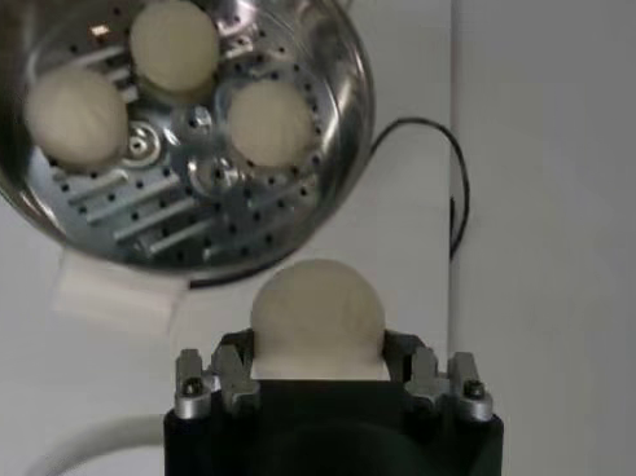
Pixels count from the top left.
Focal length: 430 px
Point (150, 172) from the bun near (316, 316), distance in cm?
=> 22.2
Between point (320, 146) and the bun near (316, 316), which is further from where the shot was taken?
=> point (320, 146)
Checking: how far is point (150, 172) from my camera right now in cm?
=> 36.4
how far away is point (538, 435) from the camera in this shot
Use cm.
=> 53.8
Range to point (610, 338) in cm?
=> 59.2
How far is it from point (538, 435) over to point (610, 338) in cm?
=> 17.2
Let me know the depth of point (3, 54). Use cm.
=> 31.5
